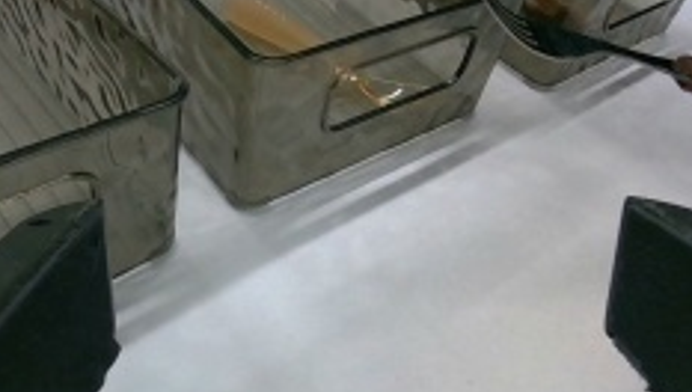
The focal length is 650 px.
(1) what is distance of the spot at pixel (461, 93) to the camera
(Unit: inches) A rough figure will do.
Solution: 12 in
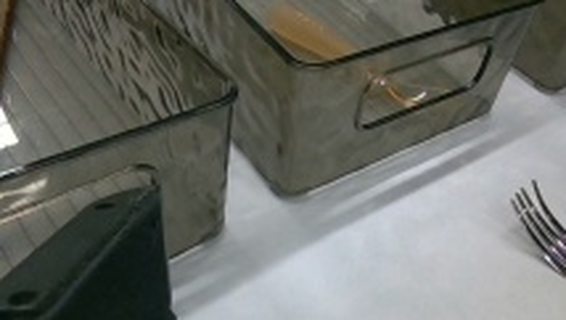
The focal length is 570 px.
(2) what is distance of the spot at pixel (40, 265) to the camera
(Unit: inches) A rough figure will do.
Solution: 3 in
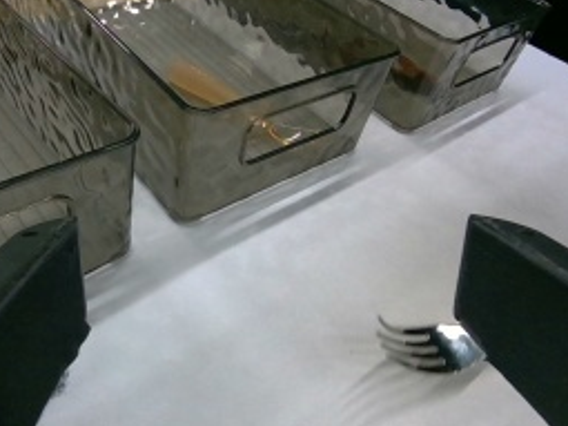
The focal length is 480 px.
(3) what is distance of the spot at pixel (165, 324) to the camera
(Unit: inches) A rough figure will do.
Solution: 9 in
